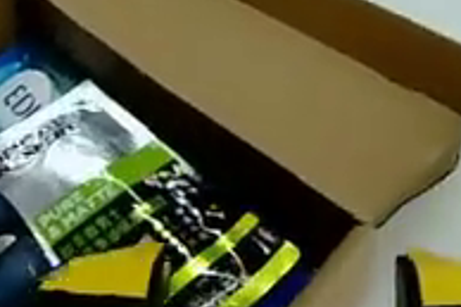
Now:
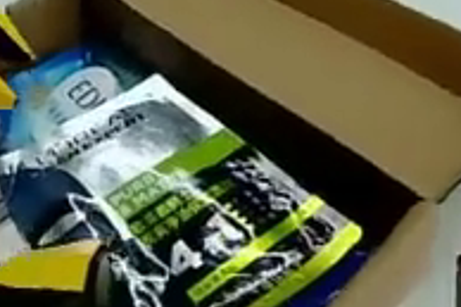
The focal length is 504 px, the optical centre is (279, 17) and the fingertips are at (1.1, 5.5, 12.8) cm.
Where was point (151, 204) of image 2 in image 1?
[79, 224]
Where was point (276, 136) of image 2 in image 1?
[208, 150]
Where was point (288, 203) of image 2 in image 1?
[220, 222]
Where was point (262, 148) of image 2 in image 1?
[193, 162]
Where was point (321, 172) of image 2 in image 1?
[256, 189]
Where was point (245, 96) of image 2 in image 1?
[175, 107]
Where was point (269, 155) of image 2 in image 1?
[201, 170]
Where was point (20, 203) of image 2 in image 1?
out of view
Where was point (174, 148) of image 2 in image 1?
[105, 162]
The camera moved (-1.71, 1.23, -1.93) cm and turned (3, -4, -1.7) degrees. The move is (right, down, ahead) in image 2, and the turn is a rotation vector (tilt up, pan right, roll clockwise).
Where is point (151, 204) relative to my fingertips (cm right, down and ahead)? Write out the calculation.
Same point in image 1: (79, 224)
Lens distortion: too large to triangulate
Estimated depth ≈ 21.2 cm
Right of the camera ≈ -5.8 cm
Down from the camera ≈ 8.5 cm
From the fingertips = (right, down, depth) − fingertips = (-5.8, 8.5, 21.2) − (1.1, 5.5, 12.8) = (-6.9, 3.0, 8.4) cm
Between the fingers? no
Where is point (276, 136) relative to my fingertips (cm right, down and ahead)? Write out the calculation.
Same point in image 1: (208, 150)
Lens distortion: small
Corrected for the turn = (208, 150) rotated by (-3, 4, 1.7) degrees = (238, 176)
Shift in y = 176 − 136 = 40 px
Pixels from centre = 176 − 17 = 159 px
Depth = (focal length × move down − pixels from centre × move ahead) ÷ shift = (504 × 1.23 − 159 × (-1.93)) ÷ 40 = (619.92 − (-306.87)) ÷ 40 = 926.79 ÷ 40 = 23.2 cm
Right of the camera = (x − centre x) × depth ÷ focal length = (276 − 279) × 23.2 ÷ 504 = -0.1 cm
Down from the camera = (y − centre y) × depth ÷ focal length = (136 − 17) × 23.2 ÷ 504 = 5.5 cm
From the fingertips = (right, down, depth) − fingertips = (-0.1, 5.5, 23.2) − (1.1, 5.5, 12.8) = (-1.2, 0.0, 10.4) cm
Between the fingers? no
